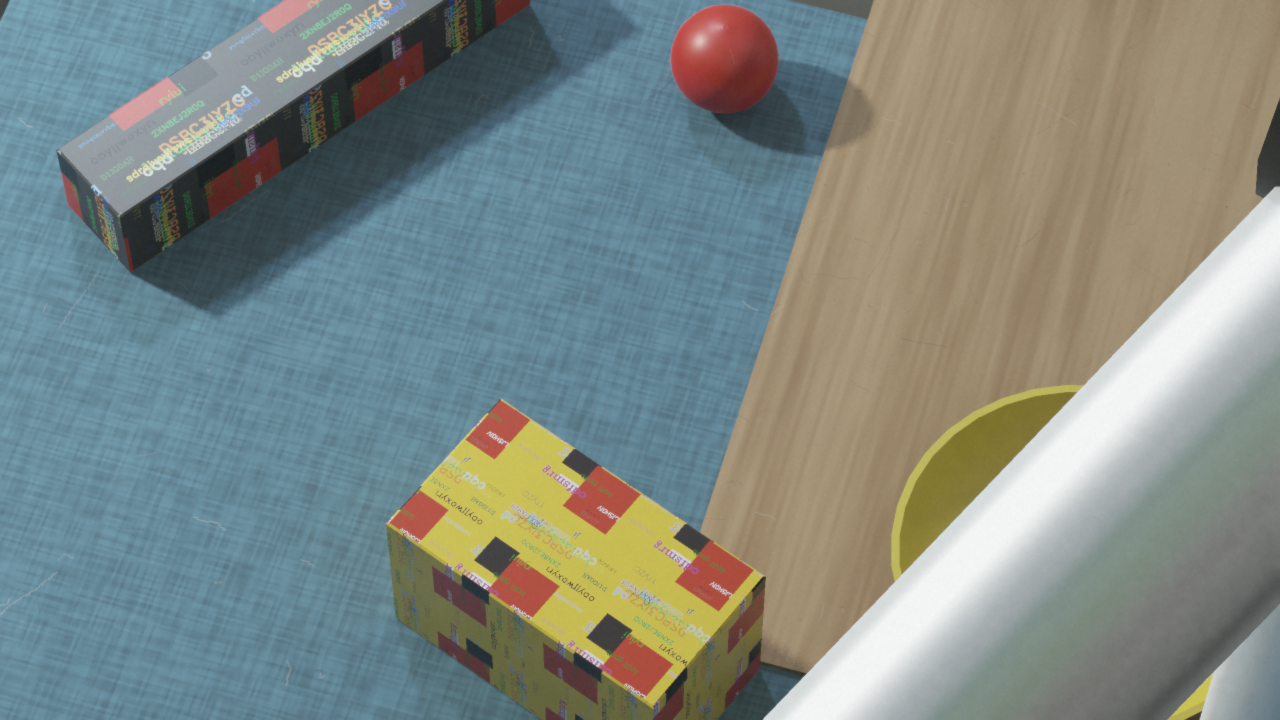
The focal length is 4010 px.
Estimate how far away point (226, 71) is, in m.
1.57
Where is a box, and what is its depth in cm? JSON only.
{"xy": [571, 583], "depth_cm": 141.8}
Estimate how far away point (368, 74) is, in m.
1.59
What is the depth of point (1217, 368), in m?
0.89
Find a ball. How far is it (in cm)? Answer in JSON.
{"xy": [724, 59], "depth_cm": 157.8}
